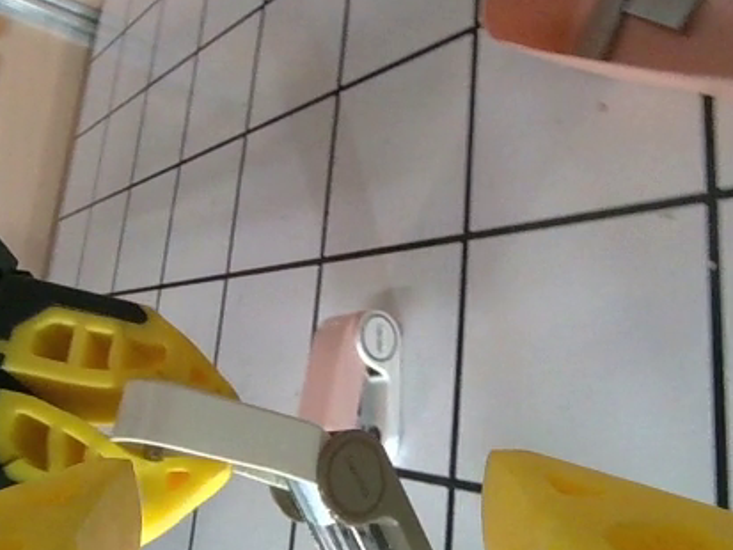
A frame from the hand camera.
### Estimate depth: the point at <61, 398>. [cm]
Looks like 17.7 centimetres.

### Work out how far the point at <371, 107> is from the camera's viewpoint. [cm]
Approximately 37.1 centimetres.

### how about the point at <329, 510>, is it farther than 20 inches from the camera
no

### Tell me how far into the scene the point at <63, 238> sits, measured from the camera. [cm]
The depth is 75.0 centimetres.

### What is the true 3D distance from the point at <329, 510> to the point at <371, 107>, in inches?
~9.2 inches

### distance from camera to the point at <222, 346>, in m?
Estimated at 0.437 metres.

